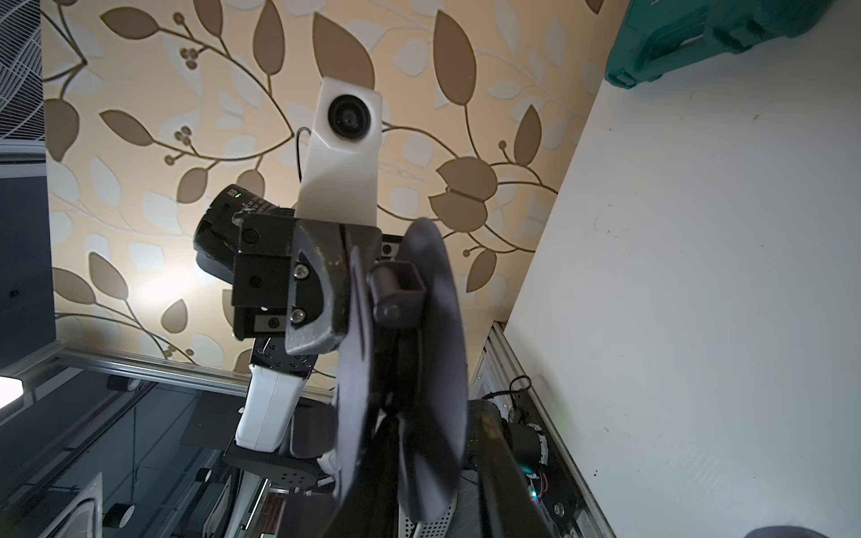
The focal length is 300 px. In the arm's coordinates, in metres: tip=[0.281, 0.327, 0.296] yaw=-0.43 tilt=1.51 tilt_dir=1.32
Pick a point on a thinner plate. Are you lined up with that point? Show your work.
Thinner plate: at (354, 354)
Going straight down, the gripper lands at: (438, 435)
Gap right in the picture ≈ 0.009 m (measured parallel to the ground, though from here the point appears left of the landing spot)
Gap up in the picture ≈ 0.015 m
Picture right, in the arm's axes = (cos(yaw), sin(yaw)) = (cos(-0.43), sin(-0.43)) = (0.909, -0.417)
Picture up, in the arm's axes = (-sin(yaw), cos(yaw)) = (0.417, 0.909)
Move = gap right * picture right + gap up * picture up = 0.009 * (0.909, -0.417) + 0.015 * (0.417, 0.909) = (0.014, 0.010) m
New position = tip + move = (0.281, 0.327) + (0.014, 0.010) = (0.295, 0.337) m
Length of the move = sqrt(0.014^2 + 0.010^2) = 0.017 m
Lined up (within 0.02 m)? 0.017 < 0.02, so yes
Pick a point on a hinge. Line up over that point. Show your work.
Hinge: at (396, 289)
Going straight down, the gripper lands at: (438, 435)
Gap right in the picture ≈ 0.034 m (measured parallel to the ground, though from here the point appears left of the landing spot)
Gap up in the picture ≈ 0.019 m
Picture right, in the arm's axes = (cos(yaw), sin(yaw)) = (cos(-0.43), sin(-0.43)) = (0.909, -0.417)
Picture up, in the arm's axes = (-sin(yaw), cos(yaw)) = (0.417, 0.909)
Move = gap right * picture right + gap up * picture up = 0.034 * (0.909, -0.417) + 0.019 * (0.417, 0.909) = (0.039, 0.003) m
New position = tip + move = (0.281, 0.327) + (0.039, 0.003) = (0.320, 0.330) m
Length of the move = sqrt(0.039^2 + 0.003^2) = 0.039 m
Already lined up (within 0.02 m)? 0.039 >= 0.02, so no
